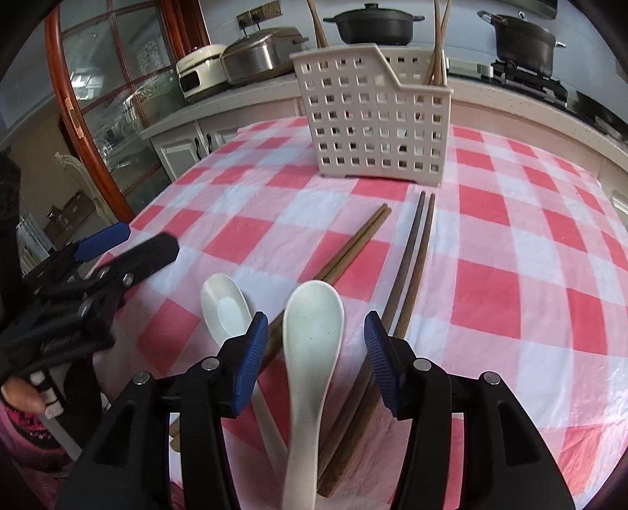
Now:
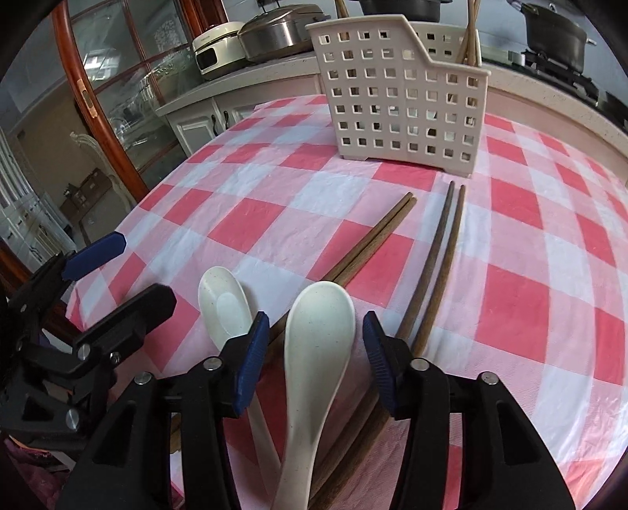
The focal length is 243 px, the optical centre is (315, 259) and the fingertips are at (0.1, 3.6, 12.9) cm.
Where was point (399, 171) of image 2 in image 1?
[374, 185]
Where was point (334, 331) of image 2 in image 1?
[326, 324]
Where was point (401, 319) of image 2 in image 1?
[383, 310]
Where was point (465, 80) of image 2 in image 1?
[430, 99]
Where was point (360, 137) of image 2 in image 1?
[339, 156]
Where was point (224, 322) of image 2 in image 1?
[224, 323]
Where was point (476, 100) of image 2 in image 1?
[441, 116]
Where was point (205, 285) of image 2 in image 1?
[207, 290]
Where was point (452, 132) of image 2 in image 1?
[421, 147]
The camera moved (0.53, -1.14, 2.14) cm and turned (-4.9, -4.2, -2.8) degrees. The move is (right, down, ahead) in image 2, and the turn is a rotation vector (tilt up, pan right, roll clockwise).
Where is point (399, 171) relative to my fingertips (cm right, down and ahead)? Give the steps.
In image 1: (374, 185)
Lens distortion: small
Corrected for the turn = (374, 185) rotated by (4.9, 4.2, 2.8) degrees = (400, 163)
Parallax in y = 163 − 171 = -8 px, too small to triangulate
Depth ≈ 21.3 cm
Right of the camera ≈ 8.0 cm
Down from the camera ≈ -8.5 cm
From the fingertips = (right, down, depth) − fingertips = (8.0, -8.5, 21.3) − (0.1, 3.6, 12.9) = (7.9, -12.1, 8.4) cm
Is that point where the fingertips would close? no
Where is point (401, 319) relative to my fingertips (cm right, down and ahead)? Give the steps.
In image 1: (383, 310)
Lens distortion: small
Corrected for the turn = (383, 310) rotated by (4.9, 4.2, 2.8) degrees = (399, 293)
Parallax in y = 293 − 319 = -26 px
Pixels from centre = 293 − 259 = 34 px
Depth = (focal length × move down − pixels from centre × move ahead) ÷ parallax = (243 × (-1.14) − 34 × 2.14) ÷ (-26) = (-277.02 − 72.76) ÷ (-26) = -349.78 ÷ (-26) = 13.5 cm
Right of the camera ≈ 5.1 cm
Down from the camera ≈ 3.6 cm
From the fingertips = (right, down, depth) − fingertips = (5.1, 3.6, 13.5) − (0.1, 3.6, 12.9) = (5.0, 0.0, 0.6) cm
Is that point where the fingertips would close? maybe
